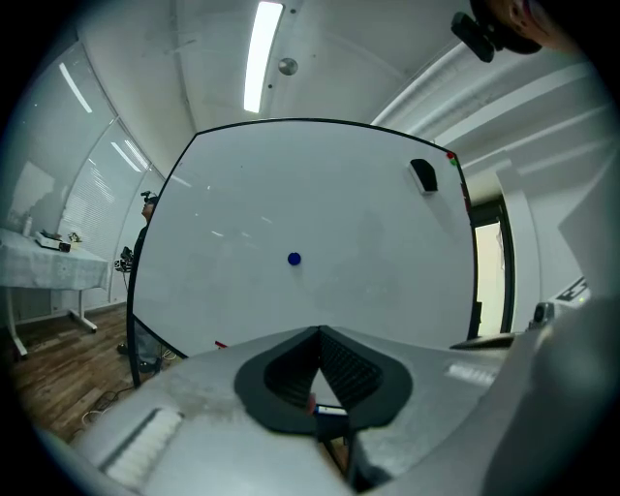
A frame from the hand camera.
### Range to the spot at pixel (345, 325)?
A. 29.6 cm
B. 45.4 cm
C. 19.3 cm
A

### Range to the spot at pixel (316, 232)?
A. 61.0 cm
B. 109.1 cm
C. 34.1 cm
C

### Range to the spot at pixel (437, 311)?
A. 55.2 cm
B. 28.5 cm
B

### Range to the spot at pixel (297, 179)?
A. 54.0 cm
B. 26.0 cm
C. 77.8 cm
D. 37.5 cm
D

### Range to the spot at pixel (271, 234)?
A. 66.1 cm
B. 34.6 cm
B

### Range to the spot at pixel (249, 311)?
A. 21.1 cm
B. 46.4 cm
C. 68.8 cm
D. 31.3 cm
D

